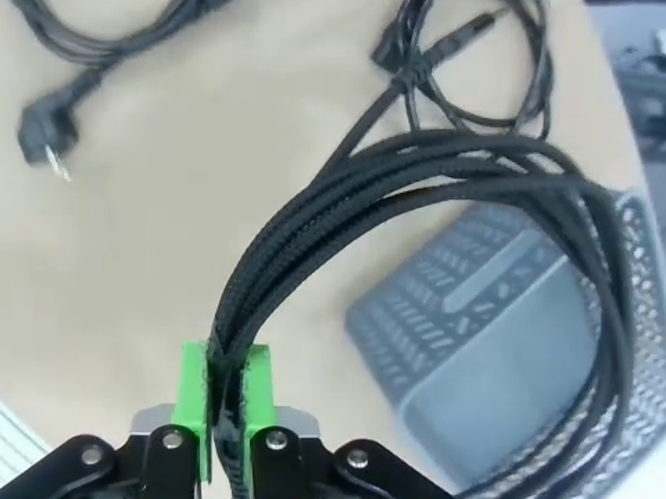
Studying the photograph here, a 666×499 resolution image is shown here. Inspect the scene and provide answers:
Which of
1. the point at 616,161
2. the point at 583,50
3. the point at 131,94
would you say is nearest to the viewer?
the point at 131,94

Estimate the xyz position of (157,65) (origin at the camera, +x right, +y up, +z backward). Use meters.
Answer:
(-0.111, 0.118, -0.295)

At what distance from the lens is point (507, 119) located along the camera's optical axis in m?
0.39

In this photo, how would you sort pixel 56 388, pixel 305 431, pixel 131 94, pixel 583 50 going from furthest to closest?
pixel 583 50, pixel 56 388, pixel 131 94, pixel 305 431

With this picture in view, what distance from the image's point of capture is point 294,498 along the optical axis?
84 millimetres

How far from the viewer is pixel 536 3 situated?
0.34 m

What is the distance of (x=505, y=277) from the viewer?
304mm

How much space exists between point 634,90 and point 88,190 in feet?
4.92

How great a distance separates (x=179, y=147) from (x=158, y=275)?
90mm

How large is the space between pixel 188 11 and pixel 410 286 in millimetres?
240

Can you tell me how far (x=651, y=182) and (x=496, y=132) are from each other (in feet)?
5.46

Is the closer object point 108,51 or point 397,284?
point 108,51

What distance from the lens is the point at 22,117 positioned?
258 mm

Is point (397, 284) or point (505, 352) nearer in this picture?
point (397, 284)

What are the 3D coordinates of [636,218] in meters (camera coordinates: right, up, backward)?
(0.215, 0.021, -0.314)

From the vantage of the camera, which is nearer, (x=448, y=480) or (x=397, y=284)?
(x=448, y=480)

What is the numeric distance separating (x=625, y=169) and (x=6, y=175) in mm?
537

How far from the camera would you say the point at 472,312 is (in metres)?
0.30

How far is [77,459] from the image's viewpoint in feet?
0.28

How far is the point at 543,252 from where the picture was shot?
29.8 cm

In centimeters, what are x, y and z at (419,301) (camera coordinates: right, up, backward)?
(6.0, -3.6, -34.3)

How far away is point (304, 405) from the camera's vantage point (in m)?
0.41

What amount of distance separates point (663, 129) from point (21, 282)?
169.8 centimetres
